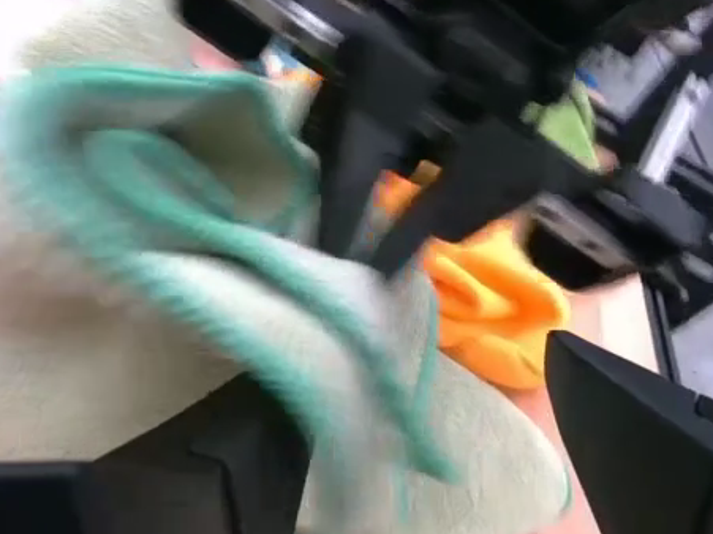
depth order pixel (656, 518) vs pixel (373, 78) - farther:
Pixel (373, 78)
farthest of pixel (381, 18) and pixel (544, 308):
Pixel (544, 308)
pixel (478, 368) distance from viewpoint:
257 millimeters
